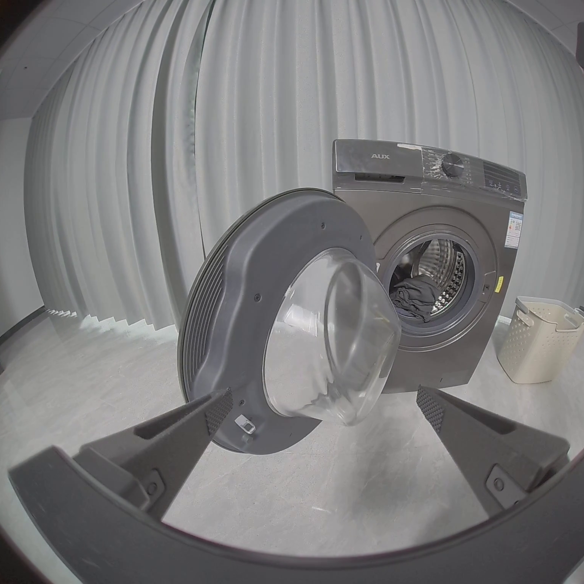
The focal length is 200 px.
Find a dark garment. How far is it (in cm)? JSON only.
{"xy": [416, 295], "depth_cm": 67.1}
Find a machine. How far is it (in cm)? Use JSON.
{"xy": [441, 213], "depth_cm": 45.2}
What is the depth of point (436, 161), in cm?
39.2
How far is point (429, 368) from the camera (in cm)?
65.4
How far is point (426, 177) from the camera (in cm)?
40.4
